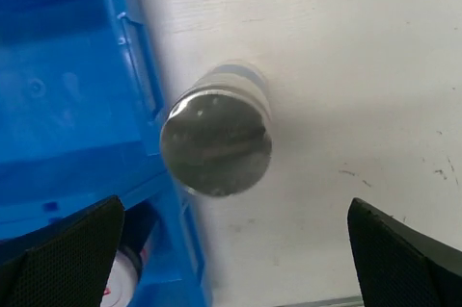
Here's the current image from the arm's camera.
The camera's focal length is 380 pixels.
### how far is the blue bin at pixel (51, 93) off the gripper centerline, left or right?
16.8 centimeters left

### how far ahead along the gripper direction is the blue bin at pixel (51, 93)
About 17.0 centimeters

